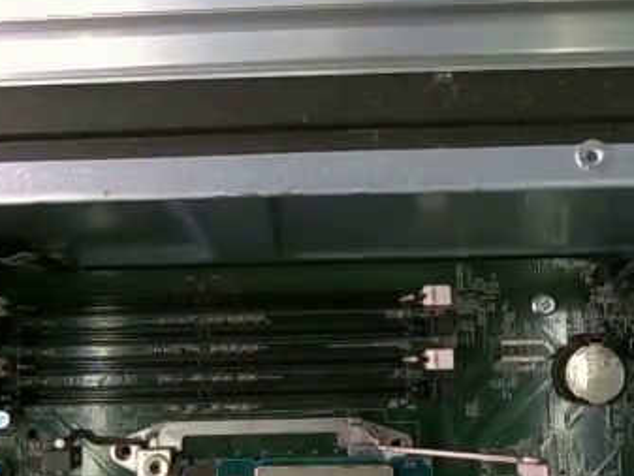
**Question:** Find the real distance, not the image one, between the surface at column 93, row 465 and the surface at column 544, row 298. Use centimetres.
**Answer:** 16.6 cm

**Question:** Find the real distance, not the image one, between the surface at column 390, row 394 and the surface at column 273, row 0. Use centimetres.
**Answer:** 16.0 cm

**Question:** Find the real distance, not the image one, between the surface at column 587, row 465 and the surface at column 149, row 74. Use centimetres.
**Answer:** 21.6 cm

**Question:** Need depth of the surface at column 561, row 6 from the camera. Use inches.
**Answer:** 11.9 in

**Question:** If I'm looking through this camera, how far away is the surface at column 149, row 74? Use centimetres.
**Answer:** 29.5 cm

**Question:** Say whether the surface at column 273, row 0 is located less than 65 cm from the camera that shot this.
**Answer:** yes

